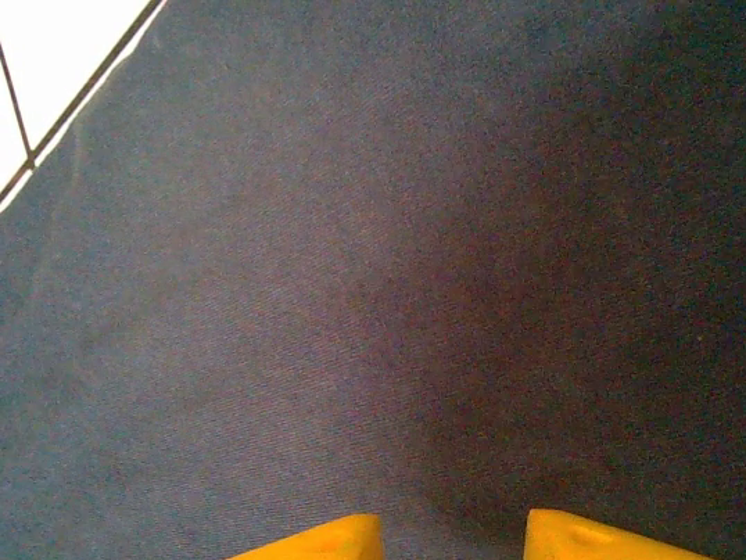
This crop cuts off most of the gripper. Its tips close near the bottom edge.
**Question:** Along the tool's up/down axis, how far is the navy cloth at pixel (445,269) from the gripper's pointing line?
**Answer:** A correction of 38 millimeters up.

**Question:** How far does the TCP still need to travel forward to reach the level of the navy cloth?
**Answer:** 30 millimeters.

